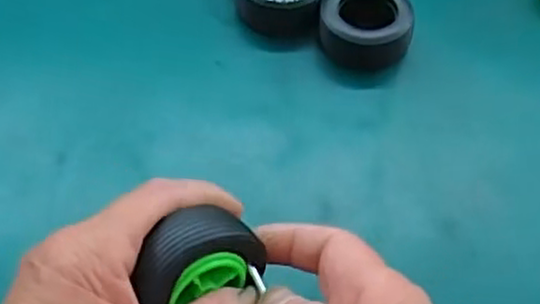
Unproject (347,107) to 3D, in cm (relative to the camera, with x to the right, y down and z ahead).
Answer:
(4.0, -2.3, 37.0)

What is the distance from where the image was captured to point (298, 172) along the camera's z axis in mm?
344

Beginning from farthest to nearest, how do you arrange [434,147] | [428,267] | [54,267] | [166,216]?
1. [434,147]
2. [428,267]
3. [166,216]
4. [54,267]

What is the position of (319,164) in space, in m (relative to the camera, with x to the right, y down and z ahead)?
(0.024, 0.006, 0.349)

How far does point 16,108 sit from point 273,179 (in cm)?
13.2

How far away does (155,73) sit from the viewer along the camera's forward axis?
381mm

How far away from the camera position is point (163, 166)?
1.122ft

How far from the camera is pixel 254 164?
1.134 ft

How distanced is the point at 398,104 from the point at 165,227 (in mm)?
167

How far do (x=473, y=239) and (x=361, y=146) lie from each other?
7.1 cm

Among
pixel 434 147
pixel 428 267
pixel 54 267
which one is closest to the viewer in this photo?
pixel 54 267

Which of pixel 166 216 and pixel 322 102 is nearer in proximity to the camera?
pixel 166 216

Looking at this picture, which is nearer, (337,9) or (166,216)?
(166,216)

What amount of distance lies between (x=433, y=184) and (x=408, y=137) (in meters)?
0.03

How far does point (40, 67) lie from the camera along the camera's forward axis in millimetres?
385

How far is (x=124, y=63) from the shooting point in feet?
1.27

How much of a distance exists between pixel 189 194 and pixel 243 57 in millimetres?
145

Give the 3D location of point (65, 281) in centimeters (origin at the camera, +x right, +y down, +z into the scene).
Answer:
(-6.2, 3.9, 22.5)

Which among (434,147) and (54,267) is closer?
(54,267)

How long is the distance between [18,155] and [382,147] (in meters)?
0.17

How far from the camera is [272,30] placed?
402mm

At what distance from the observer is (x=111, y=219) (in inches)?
9.47

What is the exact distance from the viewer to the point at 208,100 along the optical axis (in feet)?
1.21
